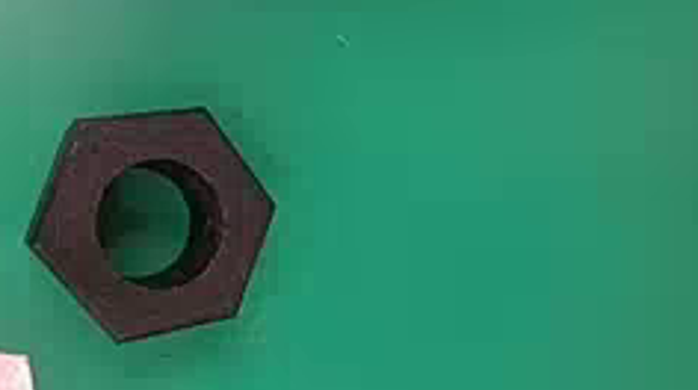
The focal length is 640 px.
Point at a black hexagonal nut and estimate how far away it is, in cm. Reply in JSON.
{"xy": [175, 146], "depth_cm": 25.1}
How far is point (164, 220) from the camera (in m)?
0.300
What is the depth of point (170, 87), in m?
0.304
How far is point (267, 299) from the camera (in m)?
0.329
